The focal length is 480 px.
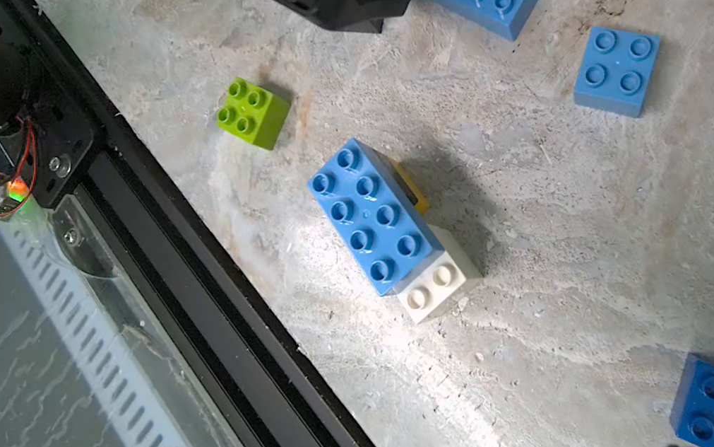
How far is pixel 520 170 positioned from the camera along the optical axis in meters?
0.237

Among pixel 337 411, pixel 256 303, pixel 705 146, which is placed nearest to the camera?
pixel 705 146

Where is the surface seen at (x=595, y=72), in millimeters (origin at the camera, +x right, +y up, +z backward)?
(111, 65, -206)

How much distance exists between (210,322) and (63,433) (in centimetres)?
14.2

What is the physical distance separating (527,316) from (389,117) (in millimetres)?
126

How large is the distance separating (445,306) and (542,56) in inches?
5.22

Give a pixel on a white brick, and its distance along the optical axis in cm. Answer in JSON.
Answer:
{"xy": [437, 283], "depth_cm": 21.7}

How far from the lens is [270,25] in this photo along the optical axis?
0.309 m

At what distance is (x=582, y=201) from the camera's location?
22.3 cm

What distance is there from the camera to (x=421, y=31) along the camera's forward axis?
26.4 cm

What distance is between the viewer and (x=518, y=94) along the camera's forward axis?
0.239 metres

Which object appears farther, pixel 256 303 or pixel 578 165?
pixel 256 303

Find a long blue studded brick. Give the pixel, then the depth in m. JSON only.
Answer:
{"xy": [370, 213], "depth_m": 0.216}

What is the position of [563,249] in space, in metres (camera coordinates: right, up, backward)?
(0.104, -0.012, -0.227)

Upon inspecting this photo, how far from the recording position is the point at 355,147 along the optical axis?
0.711 ft

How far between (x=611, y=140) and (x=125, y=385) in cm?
33.3

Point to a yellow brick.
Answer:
(412, 192)

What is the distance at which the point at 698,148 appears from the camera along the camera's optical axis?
0.202 m

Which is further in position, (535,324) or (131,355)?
(131,355)

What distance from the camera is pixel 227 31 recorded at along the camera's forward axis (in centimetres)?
32.4
